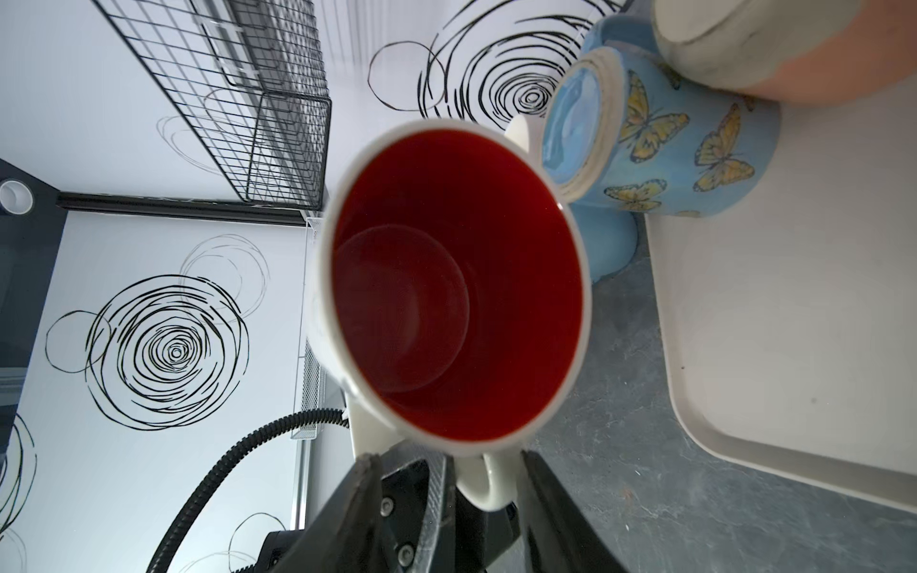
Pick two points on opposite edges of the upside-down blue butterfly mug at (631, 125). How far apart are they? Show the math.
Physical size ≈ 13.6 cm
Endpoints: (561, 78), (740, 199)
Size in pixels = sqrt((740 - 561)^2 + (199 - 78)^2) = 216 px
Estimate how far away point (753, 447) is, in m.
0.193
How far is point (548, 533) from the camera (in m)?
0.068
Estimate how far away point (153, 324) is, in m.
0.712
